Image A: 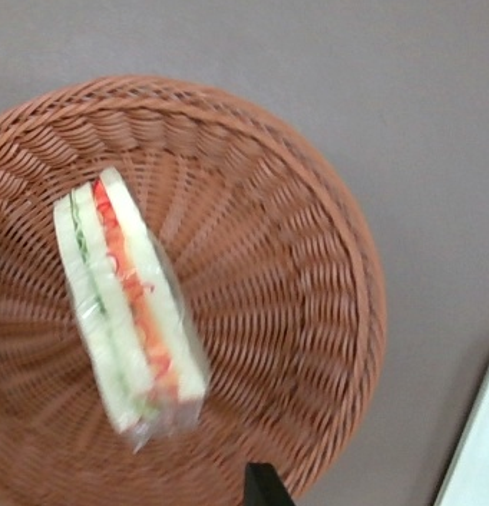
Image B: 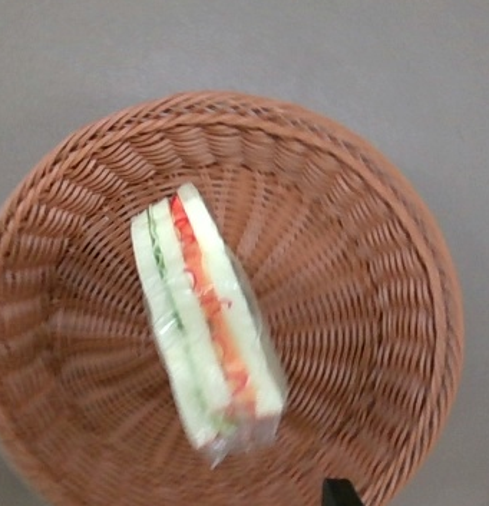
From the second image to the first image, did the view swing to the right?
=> yes
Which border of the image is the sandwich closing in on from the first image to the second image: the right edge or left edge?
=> right edge
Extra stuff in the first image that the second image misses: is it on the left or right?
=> right
